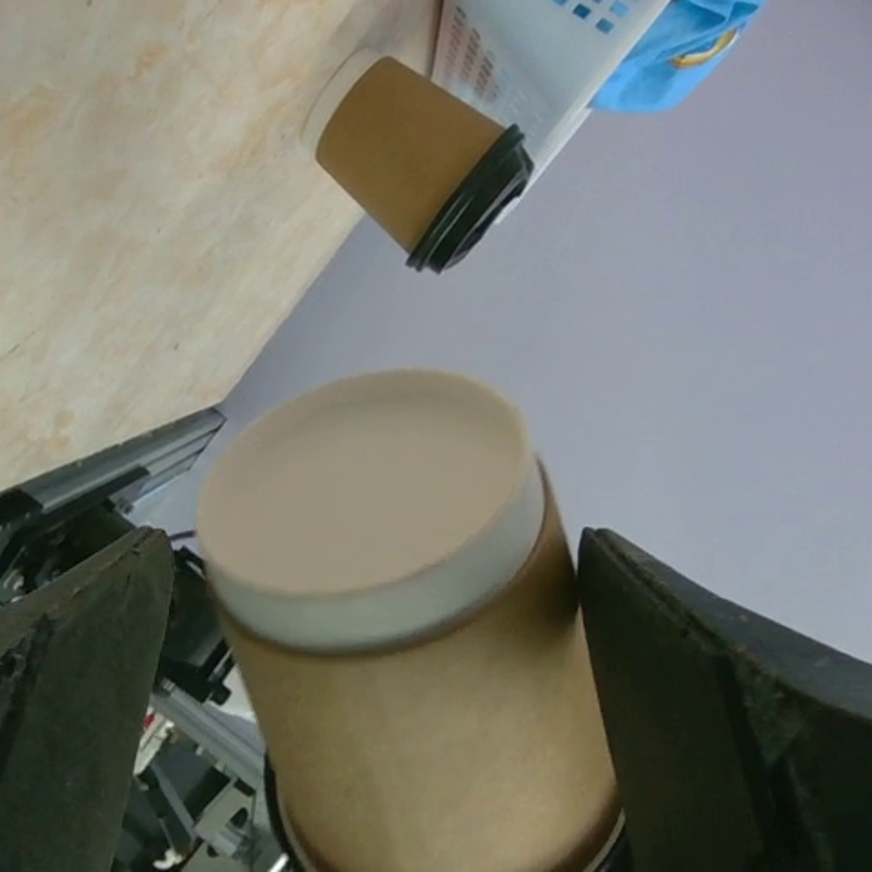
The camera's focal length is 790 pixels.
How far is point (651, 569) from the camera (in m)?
0.115
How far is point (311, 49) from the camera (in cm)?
34.0
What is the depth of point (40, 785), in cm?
8.9
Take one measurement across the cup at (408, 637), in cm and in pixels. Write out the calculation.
Real size ≈ 6.0 cm
Edges: (244, 677), (574, 598)
Size in pixels = √((574 - 244)² + (677 - 598)²) = 339 px
